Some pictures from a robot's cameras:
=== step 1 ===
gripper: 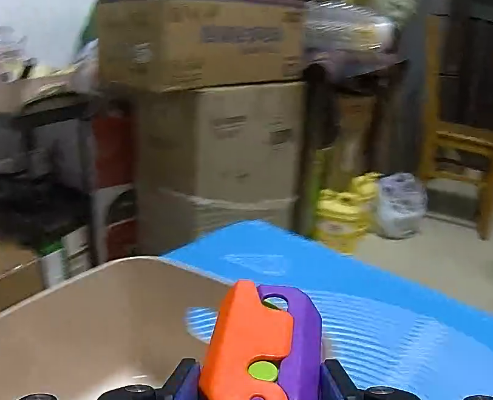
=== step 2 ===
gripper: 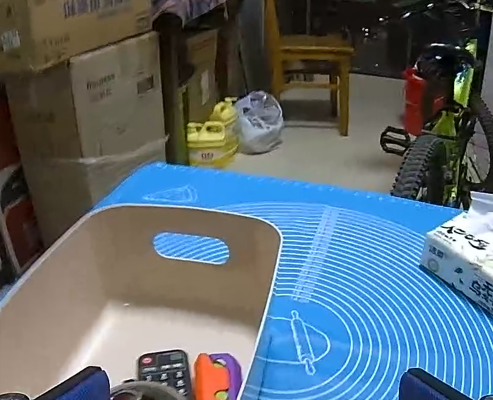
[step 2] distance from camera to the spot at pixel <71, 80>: 1.00 m
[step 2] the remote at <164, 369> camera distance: 0.39 m
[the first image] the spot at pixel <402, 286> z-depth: 0.58 m
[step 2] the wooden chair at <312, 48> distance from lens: 2.07 m
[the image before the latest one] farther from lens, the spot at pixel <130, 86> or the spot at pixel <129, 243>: The spot at pixel <129, 243>
